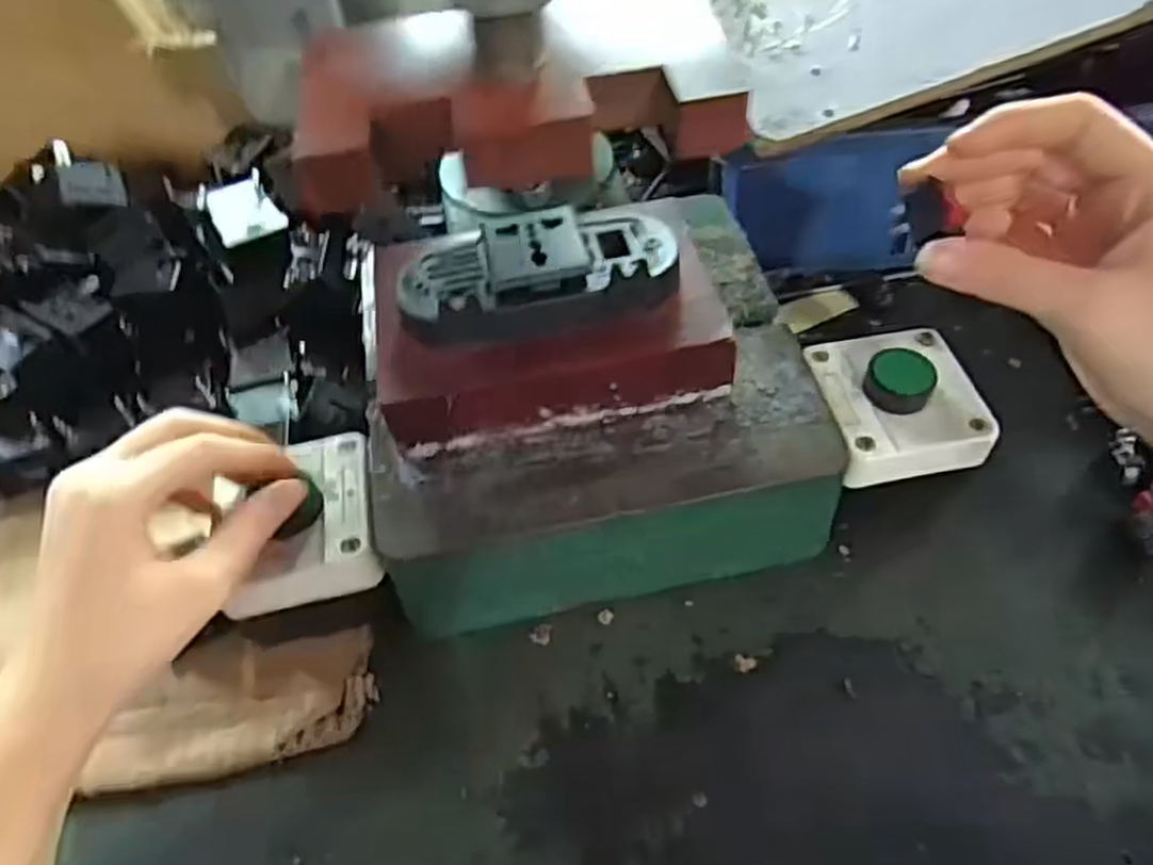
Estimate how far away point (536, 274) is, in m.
0.331
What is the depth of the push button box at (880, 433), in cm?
36.6
